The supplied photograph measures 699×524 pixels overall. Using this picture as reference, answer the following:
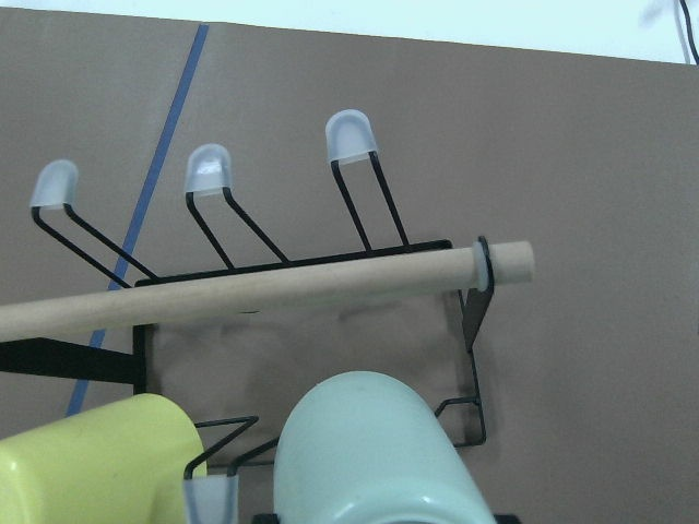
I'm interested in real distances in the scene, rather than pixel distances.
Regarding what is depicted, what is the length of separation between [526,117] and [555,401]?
19.9cm

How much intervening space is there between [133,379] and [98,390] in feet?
0.133

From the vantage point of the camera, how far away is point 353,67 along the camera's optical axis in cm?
40.3

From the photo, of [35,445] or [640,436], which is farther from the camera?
[640,436]

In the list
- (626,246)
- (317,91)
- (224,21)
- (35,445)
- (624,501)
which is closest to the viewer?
(35,445)

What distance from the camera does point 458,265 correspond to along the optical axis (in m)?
0.166

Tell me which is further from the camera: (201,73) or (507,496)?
(201,73)

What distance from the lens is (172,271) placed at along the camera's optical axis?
380mm

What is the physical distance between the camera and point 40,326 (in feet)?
0.608

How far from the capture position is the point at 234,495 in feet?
0.609

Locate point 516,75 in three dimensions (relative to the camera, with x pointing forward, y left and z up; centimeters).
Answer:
(37.8, -12.4, 14.1)

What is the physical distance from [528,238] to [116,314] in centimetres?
26.4

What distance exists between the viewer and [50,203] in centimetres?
22.2

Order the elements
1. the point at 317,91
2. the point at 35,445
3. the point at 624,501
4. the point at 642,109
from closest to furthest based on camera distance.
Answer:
1. the point at 35,445
2. the point at 624,501
3. the point at 642,109
4. the point at 317,91

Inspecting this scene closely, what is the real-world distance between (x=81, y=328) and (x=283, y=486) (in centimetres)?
9.9

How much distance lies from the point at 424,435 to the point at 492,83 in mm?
313

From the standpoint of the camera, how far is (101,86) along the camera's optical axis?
0.438 meters

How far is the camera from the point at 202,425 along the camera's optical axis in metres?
0.341

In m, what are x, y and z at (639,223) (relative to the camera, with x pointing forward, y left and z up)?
(0.336, -0.192, 0.028)

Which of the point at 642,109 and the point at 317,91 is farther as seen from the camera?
the point at 317,91

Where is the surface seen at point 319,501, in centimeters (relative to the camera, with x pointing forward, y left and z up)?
(12.1, 0.7, -5.6)

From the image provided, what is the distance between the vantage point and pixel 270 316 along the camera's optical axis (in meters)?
0.358

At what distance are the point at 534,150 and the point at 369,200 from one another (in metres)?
0.122
